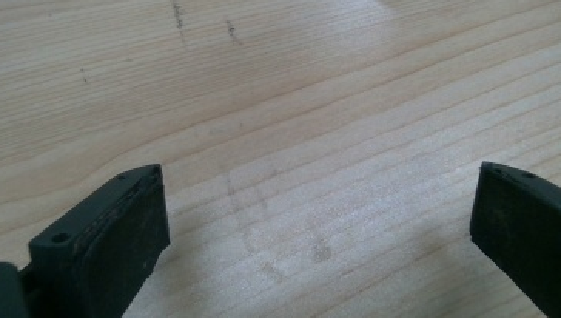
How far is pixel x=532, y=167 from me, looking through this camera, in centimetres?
about 11.5 centimetres
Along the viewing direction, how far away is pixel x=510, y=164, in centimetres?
about 11.5 centimetres
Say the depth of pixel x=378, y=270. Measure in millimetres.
about 100 millimetres
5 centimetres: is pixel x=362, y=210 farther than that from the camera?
yep
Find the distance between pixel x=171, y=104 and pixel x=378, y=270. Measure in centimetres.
about 9.3 centimetres
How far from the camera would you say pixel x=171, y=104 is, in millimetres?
about 127 millimetres
